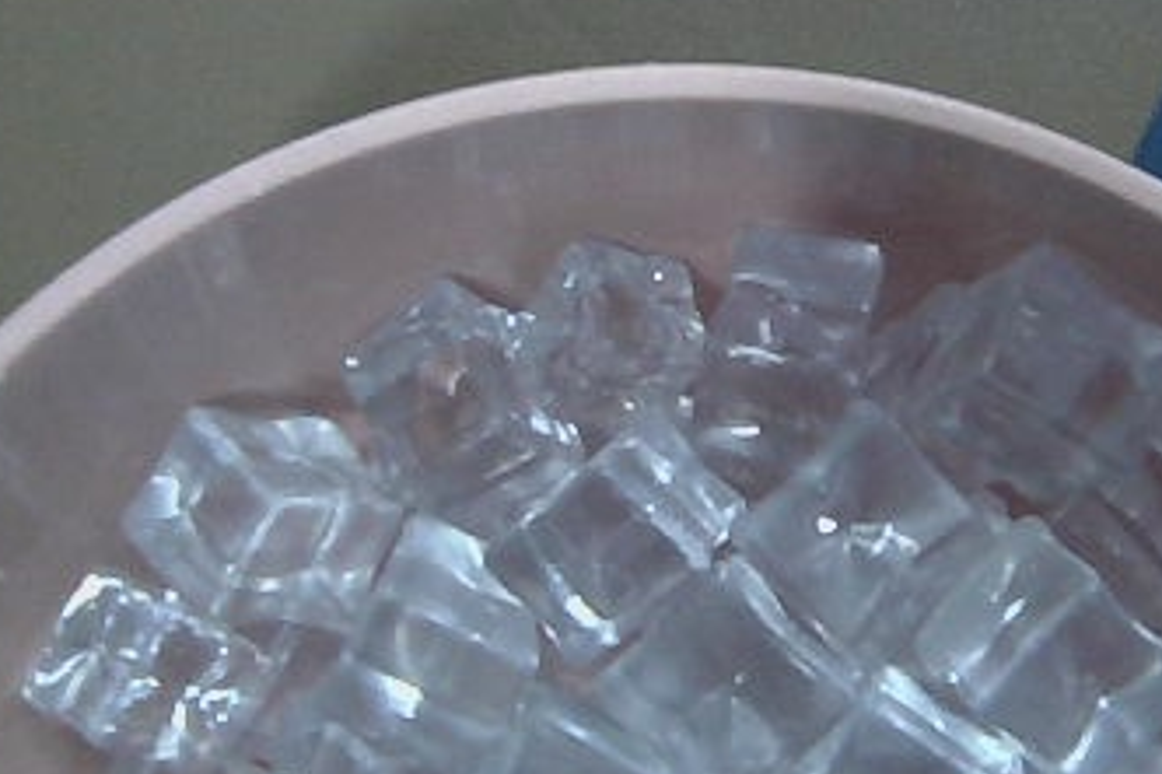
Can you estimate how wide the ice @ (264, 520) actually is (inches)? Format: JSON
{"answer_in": 1.2}
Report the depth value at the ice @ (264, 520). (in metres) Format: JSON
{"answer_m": 0.205}
